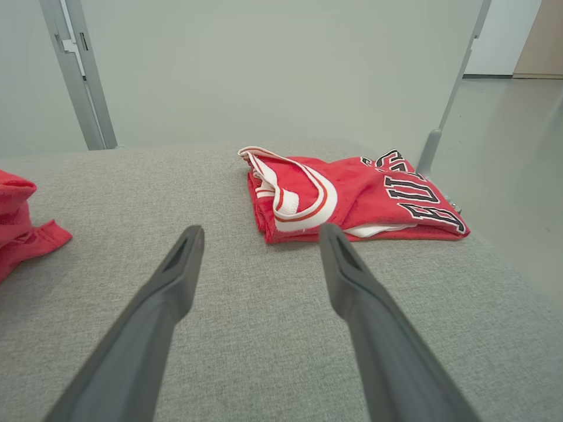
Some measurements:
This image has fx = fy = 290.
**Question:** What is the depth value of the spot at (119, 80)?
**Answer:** Roughly 63.9 cm.

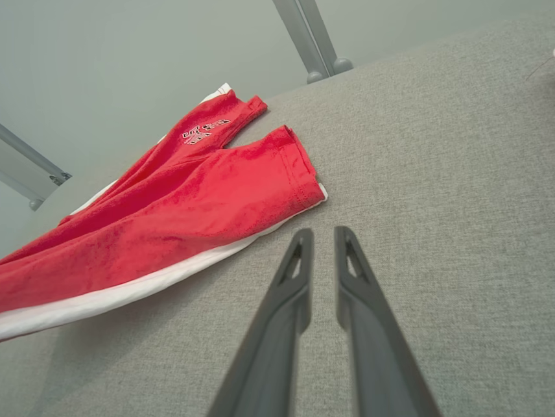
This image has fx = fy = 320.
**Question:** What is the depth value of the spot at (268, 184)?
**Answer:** Roughly 26.9 cm.

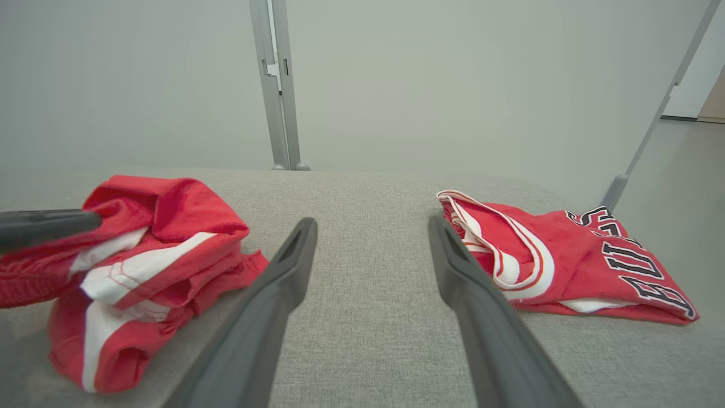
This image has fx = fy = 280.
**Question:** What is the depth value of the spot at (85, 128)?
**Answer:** Roughly 72.5 cm.

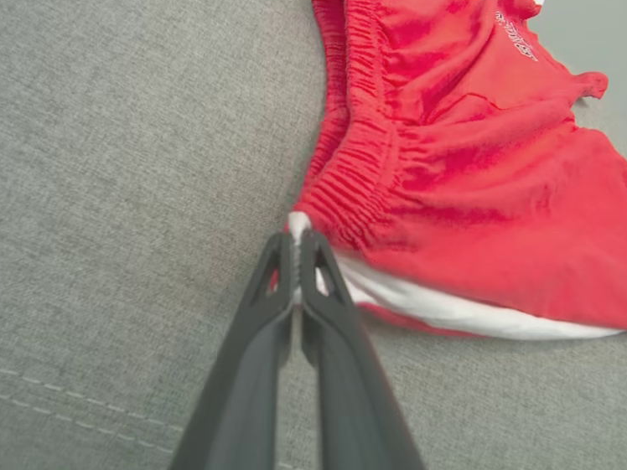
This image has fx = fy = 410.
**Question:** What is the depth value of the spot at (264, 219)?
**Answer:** Roughly 15.6 cm.

